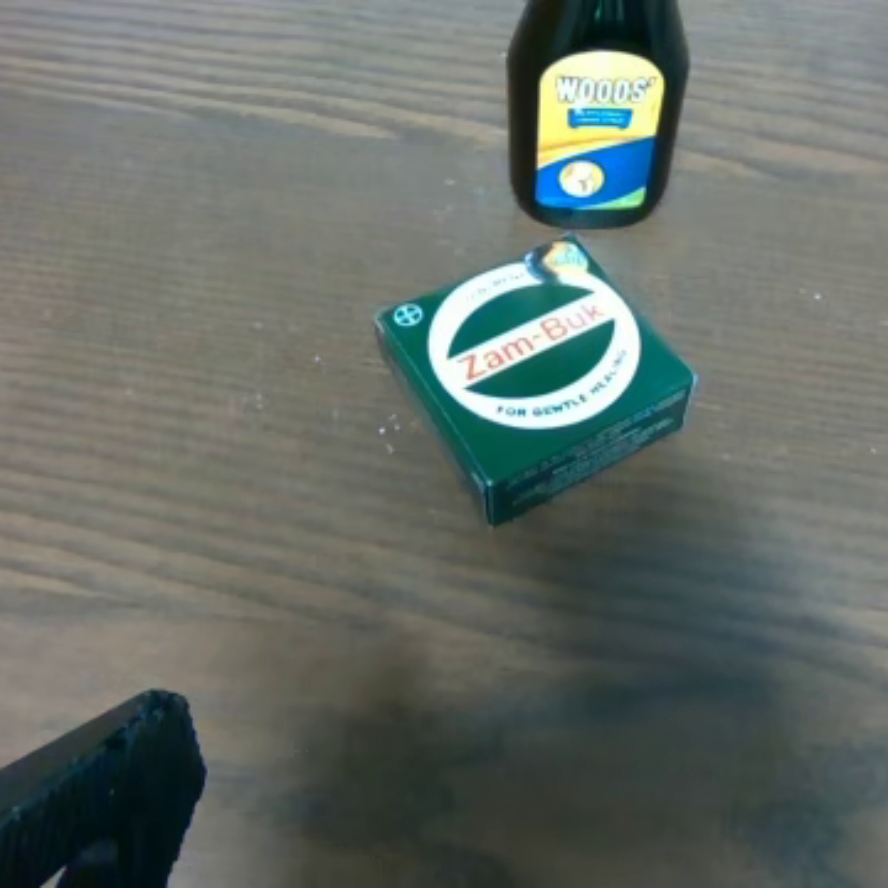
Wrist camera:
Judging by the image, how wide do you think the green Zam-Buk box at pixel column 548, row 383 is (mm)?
Probably around 63mm.

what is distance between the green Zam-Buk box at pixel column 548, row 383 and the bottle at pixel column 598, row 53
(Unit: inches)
approx 3.7in

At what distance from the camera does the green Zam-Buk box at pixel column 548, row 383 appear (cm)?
Close to 20.9cm.

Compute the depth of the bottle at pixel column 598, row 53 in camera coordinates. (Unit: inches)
The bottle at pixel column 598, row 53 sits about 8.6in away.

